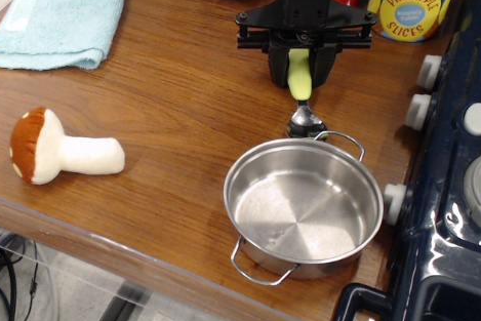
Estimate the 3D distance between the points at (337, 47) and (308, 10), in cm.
4.2
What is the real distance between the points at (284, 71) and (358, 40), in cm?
6.0
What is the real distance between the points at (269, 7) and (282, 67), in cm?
4.7
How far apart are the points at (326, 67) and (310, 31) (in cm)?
4.1
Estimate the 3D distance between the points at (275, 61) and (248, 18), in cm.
4.0
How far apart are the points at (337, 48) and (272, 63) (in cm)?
5.0
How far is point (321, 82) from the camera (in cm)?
49.9
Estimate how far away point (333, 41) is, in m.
0.466
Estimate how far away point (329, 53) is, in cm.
47.1
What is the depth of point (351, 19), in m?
0.458
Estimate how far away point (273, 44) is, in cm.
46.8
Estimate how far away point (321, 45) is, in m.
0.469
